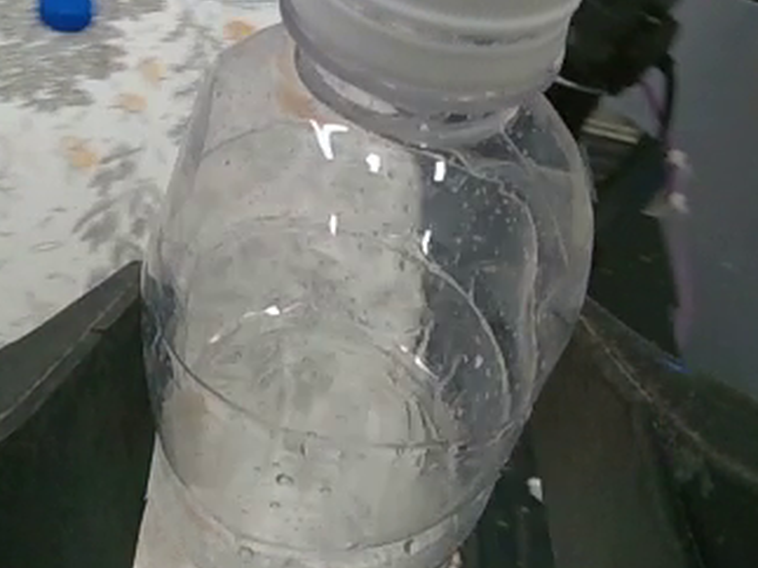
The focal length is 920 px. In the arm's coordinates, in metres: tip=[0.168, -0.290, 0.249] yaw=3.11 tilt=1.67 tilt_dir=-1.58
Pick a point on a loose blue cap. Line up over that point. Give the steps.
Loose blue cap: pixel (64, 8)
Going straight down, the gripper lands at: (346, 286)
Offset right in the image ~ -0.107 m
Offset up in the image ~ 0.322 m
Image right, in the arm's axes = (cos(yaw), sin(yaw)) = (cos(3.11), sin(3.11)) = (-1.000, 0.032)
Image up, in the arm's axes = (-sin(yaw), cos(yaw)) = (-0.032, -1.000)
Move = offset right * image right + offset up * image up = -0.107 * (-1.000, 0.032) + 0.322 * (-0.032, -1.000) = (0.097, -0.325) m
New position = tip + move = (0.168, -0.290) + (0.097, -0.325) = (0.265, -0.615) m
Distance to move = sqrt(0.097**2 + (-0.325)**2) = 0.339 m
Lined up before the move (within 0.02 m)? 0.339 >= 0.02, so no
